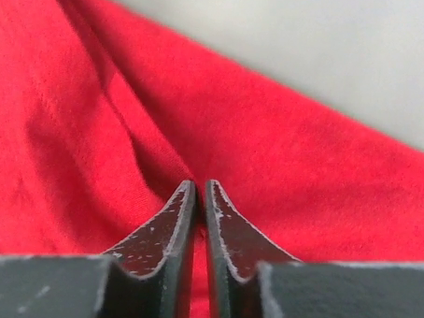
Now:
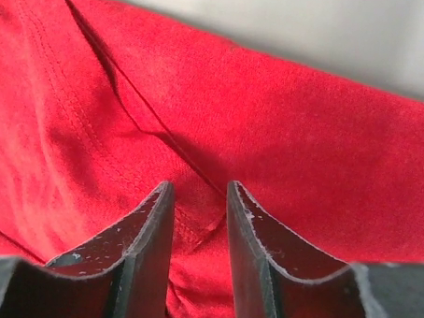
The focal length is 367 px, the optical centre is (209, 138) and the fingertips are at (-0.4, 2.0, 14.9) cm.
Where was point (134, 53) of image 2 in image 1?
[138, 55]
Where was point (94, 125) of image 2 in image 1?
[80, 125]
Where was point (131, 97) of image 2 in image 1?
[124, 95]
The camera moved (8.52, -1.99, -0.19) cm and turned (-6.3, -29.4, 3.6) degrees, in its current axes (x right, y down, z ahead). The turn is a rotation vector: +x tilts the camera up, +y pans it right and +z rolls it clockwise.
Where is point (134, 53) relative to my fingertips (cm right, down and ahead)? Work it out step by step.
Same point in image 1: (138, 55)
Lens distortion: small
Corrected for the turn = (138, 55) rotated by (6.3, 29.4, -3.6) degrees = (325, 6)
Parallax in x = 325 - 134 = 191 px
Pixels from centre = 325 - 209 = 116 px
Depth = (focal length · move right - pixels from centre · move ahead) / parallax = (367 · 8.52 - 116 · (-0.19)) / 191 = (3126.84 - (-22.04)) / 191 = 3148.88 / 191 = 16.5 cm
Right of the camera = (x - centre x) · depth / focal length = (134 - 209) · 16.5 / 367 = -3.4 cm
Down from the camera = (y - centre y) · depth / focal length = (53 - 138) · 16.5 / 367 = -3.8 cm
Offset = (right, down, depth) - fingertips = (-3.4, -3.8, 16.5) - (-0.4, 2.0, 14.9) = (-3.0, -5.8, 1.6) cm
Between the fingers? no
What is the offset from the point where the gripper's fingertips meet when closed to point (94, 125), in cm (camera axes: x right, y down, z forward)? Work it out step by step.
Same point in image 1: (80, 125)
Lens distortion: small
Corrected for the turn = (80, 125) rotated by (6.3, 29.4, -3.6) degrees = (272, 87)
Parallax in x = 272 - 94 = 178 px
Pixels from centre = 272 - 209 = 63 px
Depth = (focal length · move right - pixels from centre · move ahead) / parallax = (367 · 8.52 - 63 · (-0.19)) / 178 = (3126.84 - (-11.97)) / 178 = 3138.81 / 178 = 17.6 cm
Right of the camera = (x - centre x) · depth / focal length = (94 - 209) · 17.6 / 367 = -5.5 cm
Down from the camera = (y - centre y) · depth / focal length = (125 - 138) · 17.6 / 367 = -0.6 cm
Offset = (right, down, depth) - fingertips = (-5.5, -0.6, 17.6) - (-0.4, 2.0, 14.9) = (-5.1, -2.6, 2.7) cm
Between the fingers? no
